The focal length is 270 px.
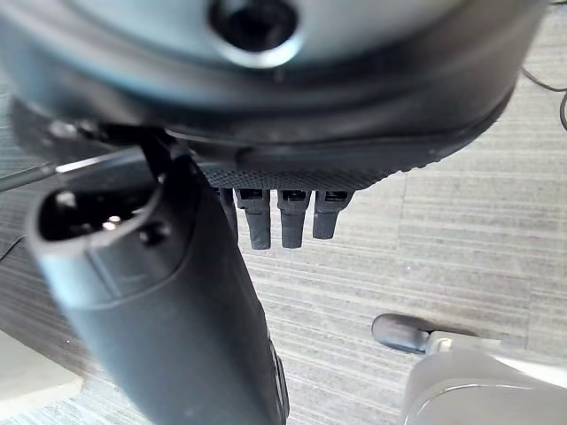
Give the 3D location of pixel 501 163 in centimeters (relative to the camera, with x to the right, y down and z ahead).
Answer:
(44.5, -12.3, 54.2)

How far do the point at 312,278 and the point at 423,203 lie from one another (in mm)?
293

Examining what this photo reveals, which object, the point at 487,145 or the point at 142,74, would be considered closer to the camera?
the point at 142,74

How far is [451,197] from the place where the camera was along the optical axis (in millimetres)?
559

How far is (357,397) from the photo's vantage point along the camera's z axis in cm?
56.5

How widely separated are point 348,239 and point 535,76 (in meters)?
0.497

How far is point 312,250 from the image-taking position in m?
0.630

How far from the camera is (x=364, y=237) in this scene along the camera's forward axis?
596mm

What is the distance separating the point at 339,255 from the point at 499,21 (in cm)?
58.2

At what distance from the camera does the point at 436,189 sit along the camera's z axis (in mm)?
570

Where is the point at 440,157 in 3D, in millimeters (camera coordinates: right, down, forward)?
(42, -18, 72)

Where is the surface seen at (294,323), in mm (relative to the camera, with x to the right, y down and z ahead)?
(27, 235, 625)

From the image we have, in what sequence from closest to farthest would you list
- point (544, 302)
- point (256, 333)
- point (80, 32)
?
point (80, 32)
point (256, 333)
point (544, 302)

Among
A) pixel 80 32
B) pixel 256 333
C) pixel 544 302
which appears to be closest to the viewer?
pixel 80 32

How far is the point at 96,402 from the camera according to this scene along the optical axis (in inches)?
31.56

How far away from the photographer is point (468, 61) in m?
0.050

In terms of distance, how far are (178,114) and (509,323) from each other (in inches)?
26.21

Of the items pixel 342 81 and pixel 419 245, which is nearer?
pixel 342 81

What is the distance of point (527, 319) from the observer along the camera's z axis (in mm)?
492

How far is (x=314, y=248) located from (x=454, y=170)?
0.342 m

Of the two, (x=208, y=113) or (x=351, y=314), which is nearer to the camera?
(x=208, y=113)

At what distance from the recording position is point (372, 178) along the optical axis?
0.081 meters

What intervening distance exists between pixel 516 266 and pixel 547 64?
0.412 meters
